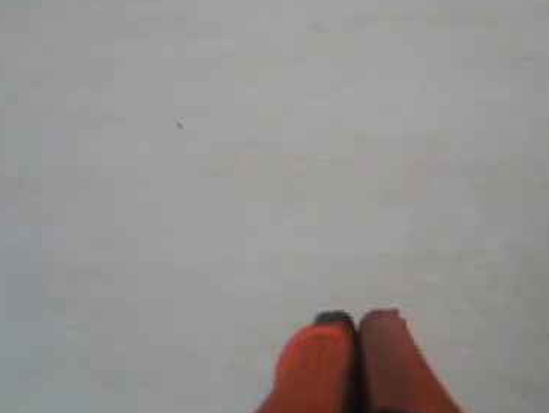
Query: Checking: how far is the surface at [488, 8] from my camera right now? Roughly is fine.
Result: 14 in
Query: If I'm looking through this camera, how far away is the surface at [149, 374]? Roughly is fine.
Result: 12 in
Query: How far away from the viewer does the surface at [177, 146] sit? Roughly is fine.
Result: 13 in
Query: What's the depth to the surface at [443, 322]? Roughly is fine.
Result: 13 in
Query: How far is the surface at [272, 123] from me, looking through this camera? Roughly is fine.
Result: 13 in
